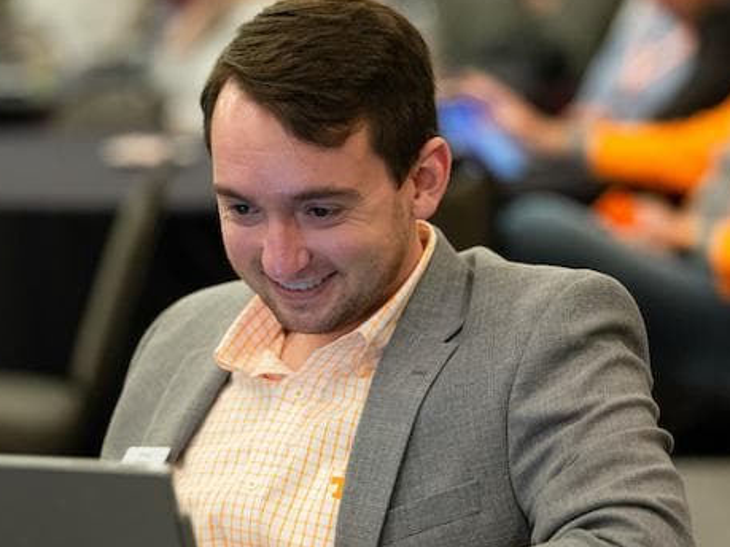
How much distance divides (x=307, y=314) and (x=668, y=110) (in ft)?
21.6

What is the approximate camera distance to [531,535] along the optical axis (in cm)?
314

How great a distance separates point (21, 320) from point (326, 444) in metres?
4.77

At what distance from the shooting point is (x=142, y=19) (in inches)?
655

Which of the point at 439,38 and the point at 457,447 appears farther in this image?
the point at 439,38

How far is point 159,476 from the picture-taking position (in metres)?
2.50

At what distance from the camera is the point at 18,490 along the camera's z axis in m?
2.58

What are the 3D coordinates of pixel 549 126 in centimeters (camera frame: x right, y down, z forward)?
(56, -45, 1090)

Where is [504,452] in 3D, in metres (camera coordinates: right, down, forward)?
(0.12, 0.16, 3.17)

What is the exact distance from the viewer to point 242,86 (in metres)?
3.14

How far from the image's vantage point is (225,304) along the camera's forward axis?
3.65 m

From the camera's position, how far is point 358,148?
3158 millimetres

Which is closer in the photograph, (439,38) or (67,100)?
(67,100)

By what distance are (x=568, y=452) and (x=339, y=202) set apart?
0.31m

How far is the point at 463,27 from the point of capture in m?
17.8

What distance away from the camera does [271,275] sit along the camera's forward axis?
3.20 m

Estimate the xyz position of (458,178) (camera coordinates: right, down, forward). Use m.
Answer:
(0.17, -0.17, 6.35)

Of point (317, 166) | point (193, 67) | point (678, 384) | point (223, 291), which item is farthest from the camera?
point (193, 67)

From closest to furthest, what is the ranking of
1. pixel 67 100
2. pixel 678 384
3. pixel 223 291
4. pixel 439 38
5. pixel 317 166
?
pixel 317 166 < pixel 223 291 < pixel 678 384 < pixel 67 100 < pixel 439 38

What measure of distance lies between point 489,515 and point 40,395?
4161 millimetres

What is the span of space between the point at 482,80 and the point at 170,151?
6.47 ft

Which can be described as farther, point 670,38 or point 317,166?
point 670,38

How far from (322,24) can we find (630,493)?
50 centimetres
